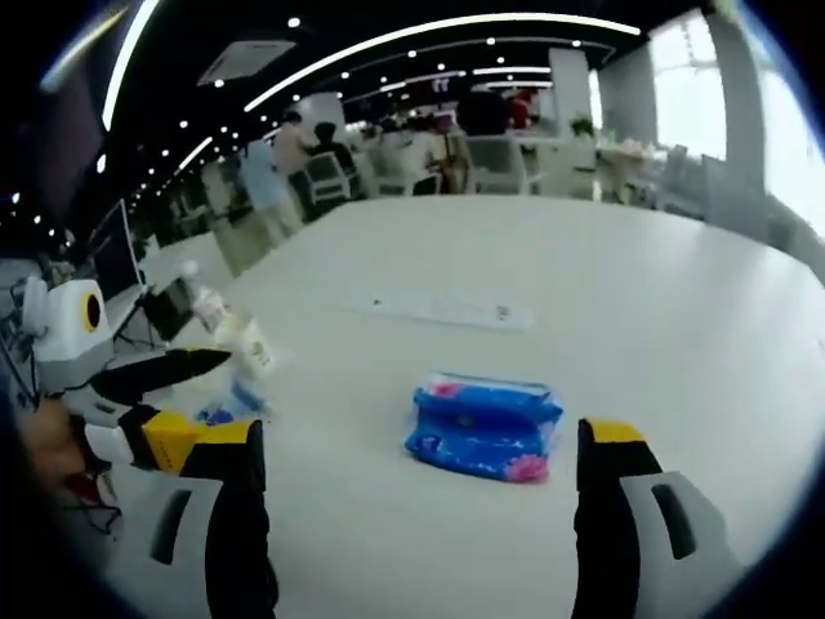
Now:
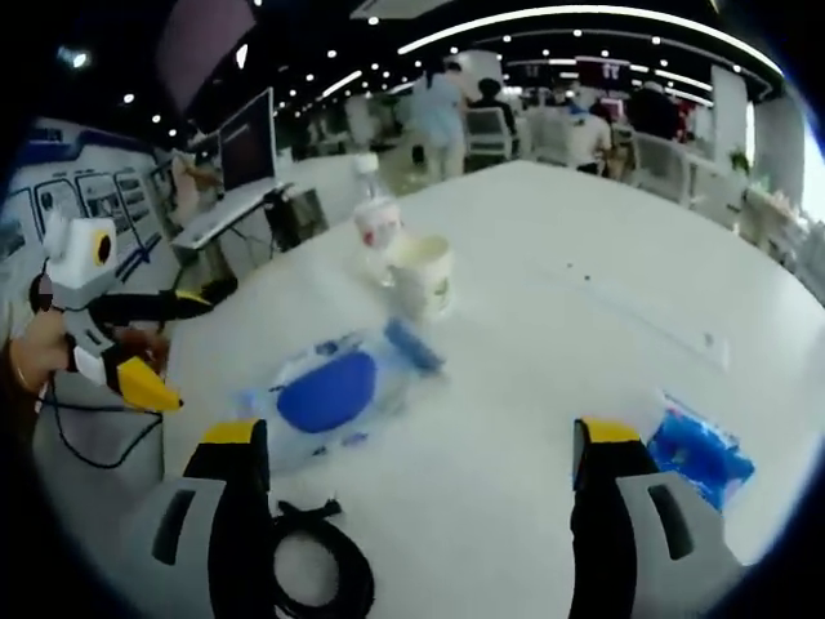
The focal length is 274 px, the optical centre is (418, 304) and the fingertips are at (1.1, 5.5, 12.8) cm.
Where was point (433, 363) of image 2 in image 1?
[258, 403]
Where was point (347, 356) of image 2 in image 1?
[213, 416]
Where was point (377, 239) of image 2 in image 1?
[211, 326]
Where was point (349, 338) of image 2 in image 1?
[215, 402]
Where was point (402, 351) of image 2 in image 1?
[243, 401]
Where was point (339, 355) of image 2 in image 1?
[209, 417]
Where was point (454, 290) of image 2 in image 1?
[270, 349]
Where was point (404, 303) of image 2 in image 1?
[241, 367]
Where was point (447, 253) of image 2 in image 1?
[252, 324]
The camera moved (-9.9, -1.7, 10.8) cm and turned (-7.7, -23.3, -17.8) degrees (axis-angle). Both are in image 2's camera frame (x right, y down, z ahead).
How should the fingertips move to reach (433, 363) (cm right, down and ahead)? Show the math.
Same point in image 1: (258, 403)
Lens distortion: too large to triangulate
Depth ≈ 23.2 cm
Right of the camera ≈ 1.4 cm
Down from the camera ≈ 5.1 cm
Offset = (right, down, depth) − fingertips = (1.4, 5.1, 23.2) − (1.1, 5.5, 12.8) = (0.3, -0.4, 10.4) cm
Between the fingers? no
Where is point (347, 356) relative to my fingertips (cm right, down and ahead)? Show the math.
Same point in image 1: (213, 416)
Lens distortion: too large to triangulate
Depth ≈ 27.1 cm
Right of the camera ≈ -7.2 cm
Down from the camera ≈ 5.3 cm
Offset = (right, down, depth) − fingertips = (-7.2, 5.3, 27.1) − (1.1, 5.5, 12.8) = (-8.3, -0.2, 14.3) cm
Between the fingers? no
